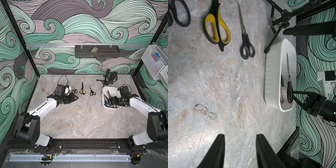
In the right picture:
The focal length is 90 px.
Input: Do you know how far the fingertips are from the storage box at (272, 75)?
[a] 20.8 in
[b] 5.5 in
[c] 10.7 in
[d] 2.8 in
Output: c
